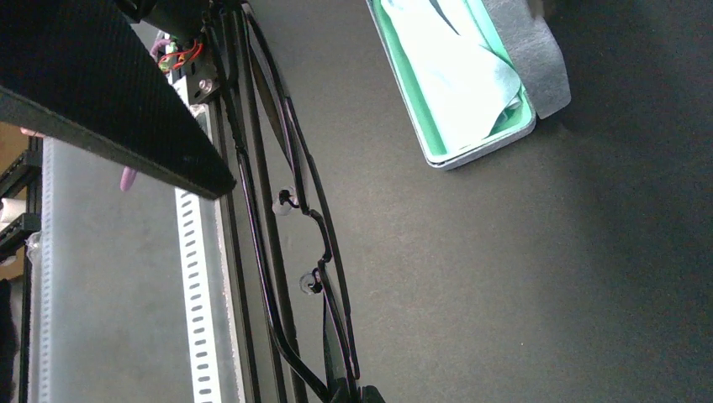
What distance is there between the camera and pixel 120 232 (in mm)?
456

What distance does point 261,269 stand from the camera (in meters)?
0.315

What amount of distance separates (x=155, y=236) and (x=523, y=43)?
0.407 m

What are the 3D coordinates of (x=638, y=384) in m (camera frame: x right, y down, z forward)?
(0.139, 0.089, 0.175)

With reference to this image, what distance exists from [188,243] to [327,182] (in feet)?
0.598

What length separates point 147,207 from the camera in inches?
16.87

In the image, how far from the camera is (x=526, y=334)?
0.666 feet

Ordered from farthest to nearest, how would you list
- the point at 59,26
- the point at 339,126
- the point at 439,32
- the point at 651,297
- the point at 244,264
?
the point at 244,264 → the point at 339,126 → the point at 439,32 → the point at 651,297 → the point at 59,26

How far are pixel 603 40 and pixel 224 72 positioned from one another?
32.5 centimetres

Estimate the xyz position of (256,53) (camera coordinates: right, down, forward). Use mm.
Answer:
(-94, -146, 355)

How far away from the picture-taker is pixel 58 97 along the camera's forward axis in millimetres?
70

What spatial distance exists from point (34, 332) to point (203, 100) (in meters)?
0.485

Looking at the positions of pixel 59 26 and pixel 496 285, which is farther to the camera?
pixel 496 285

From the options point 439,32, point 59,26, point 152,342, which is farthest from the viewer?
point 152,342

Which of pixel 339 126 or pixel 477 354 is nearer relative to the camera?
pixel 477 354

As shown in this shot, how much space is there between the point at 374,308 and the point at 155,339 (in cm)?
27.2

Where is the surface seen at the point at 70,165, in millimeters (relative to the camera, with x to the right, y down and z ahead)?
(-444, -58, 567)

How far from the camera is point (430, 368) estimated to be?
0.230 metres

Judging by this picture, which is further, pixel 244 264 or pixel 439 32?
pixel 244 264

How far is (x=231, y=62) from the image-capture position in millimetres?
369

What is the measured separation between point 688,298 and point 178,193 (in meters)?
0.420

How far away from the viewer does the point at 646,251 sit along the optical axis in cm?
17.9

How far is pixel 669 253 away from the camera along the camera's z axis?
17.5 cm
